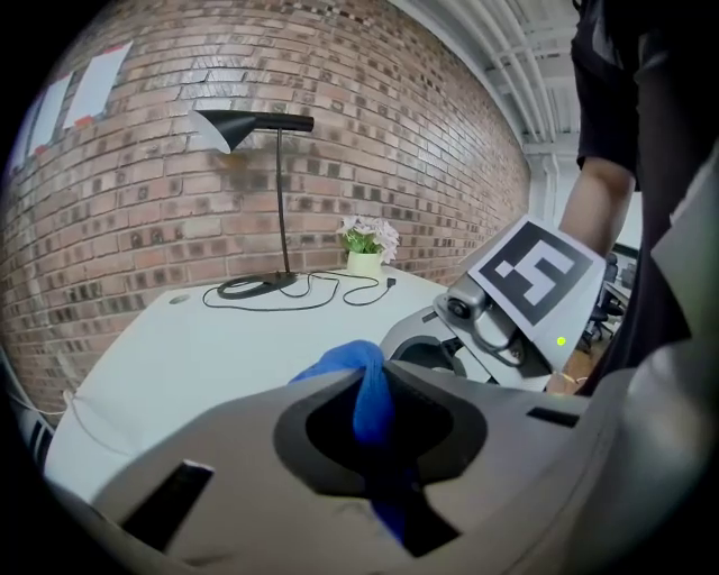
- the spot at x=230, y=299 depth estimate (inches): 12.5
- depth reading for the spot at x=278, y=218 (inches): 17.9
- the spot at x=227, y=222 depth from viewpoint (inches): 14.8
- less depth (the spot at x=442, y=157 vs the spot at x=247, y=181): spot at x=247, y=181
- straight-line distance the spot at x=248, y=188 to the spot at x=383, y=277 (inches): 19.4
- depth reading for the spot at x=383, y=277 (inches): 21.5
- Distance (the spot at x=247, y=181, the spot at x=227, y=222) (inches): 5.2
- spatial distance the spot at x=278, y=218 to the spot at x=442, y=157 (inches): 33.9
